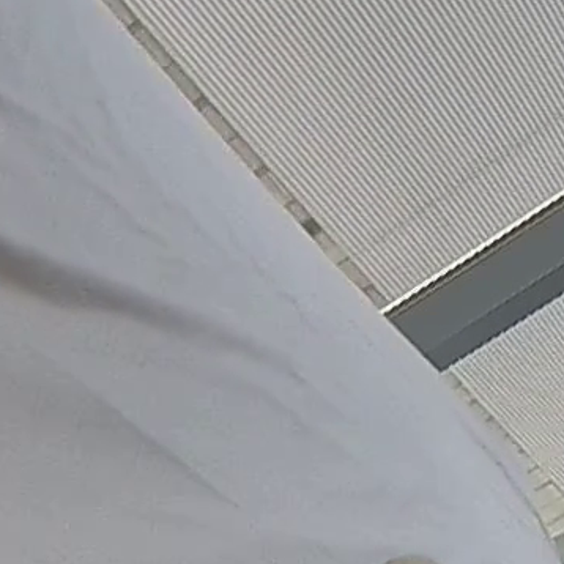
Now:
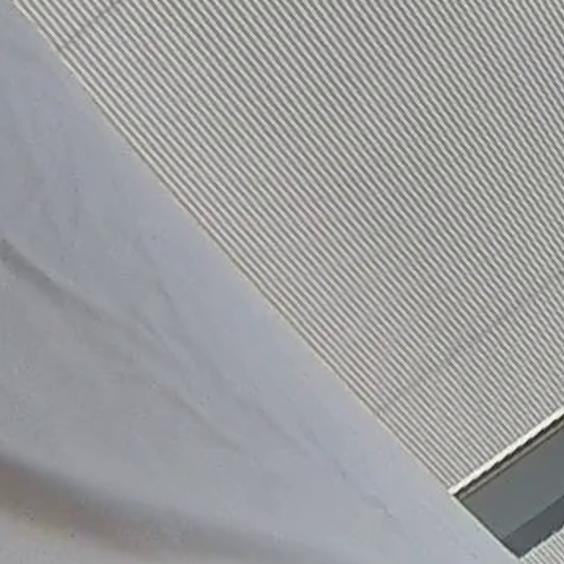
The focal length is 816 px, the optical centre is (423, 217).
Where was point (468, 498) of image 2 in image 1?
[420, 298]
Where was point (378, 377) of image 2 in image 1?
[323, 196]
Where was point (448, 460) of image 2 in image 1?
[387, 276]
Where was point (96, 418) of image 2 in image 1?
[31, 198]
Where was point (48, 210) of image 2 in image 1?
[4, 35]
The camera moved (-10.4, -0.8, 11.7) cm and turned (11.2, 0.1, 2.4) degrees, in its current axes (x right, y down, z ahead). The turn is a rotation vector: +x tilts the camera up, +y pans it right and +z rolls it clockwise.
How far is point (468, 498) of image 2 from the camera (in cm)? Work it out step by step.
Same point in image 1: (420, 298)
Lens distortion: too large to triangulate
Depth by eye ≈ 143.4 cm
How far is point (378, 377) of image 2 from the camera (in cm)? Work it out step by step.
Same point in image 1: (323, 196)
Lens distortion: small
Without the rotation = (323, 196) rotated by (-11.2, -0.1, -2.4) degrees = (323, 361)
Shift in x = 323 − 378 = -55 px
Pixels from centre = 323 − 423 = -100 px
Depth = (focal length × move right − pixels from centre × move ahead) / shift = (816 × (-10.4) − (-100) × 11.7) / (-55) = (-8486.4 − (-1170)) / (-55) = -7316.4 / (-55) = 133.0 cm
